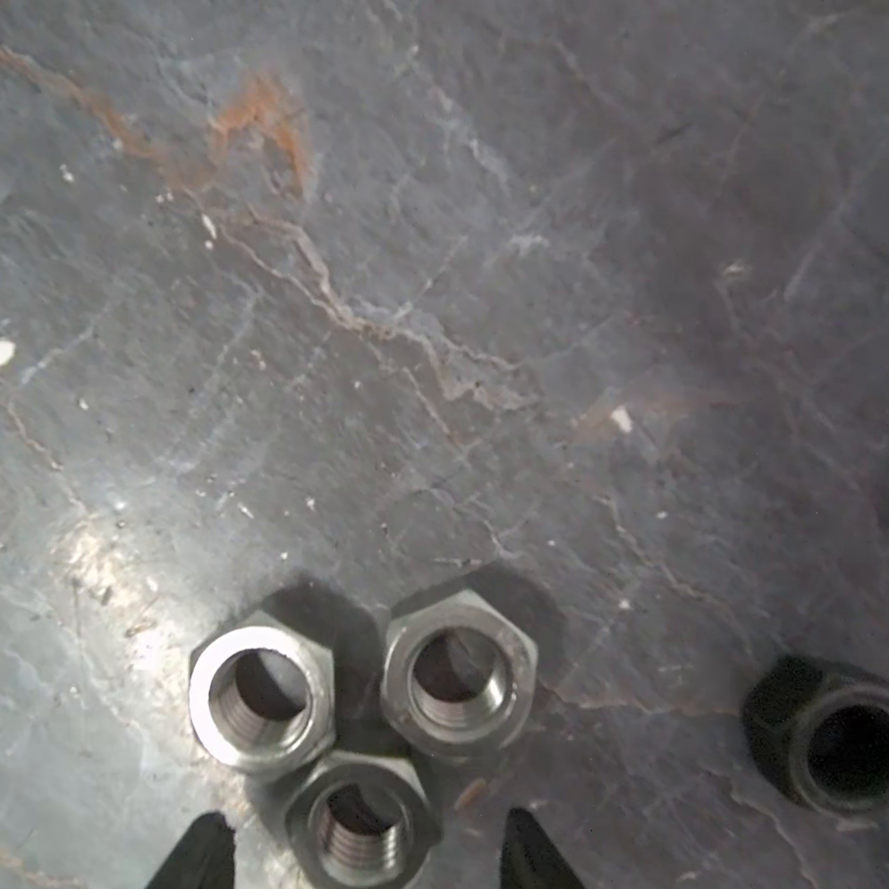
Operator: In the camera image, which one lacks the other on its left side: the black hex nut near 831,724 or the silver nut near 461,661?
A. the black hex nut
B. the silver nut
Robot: B
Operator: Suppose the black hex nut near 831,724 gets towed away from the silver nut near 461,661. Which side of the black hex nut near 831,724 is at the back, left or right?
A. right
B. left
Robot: B
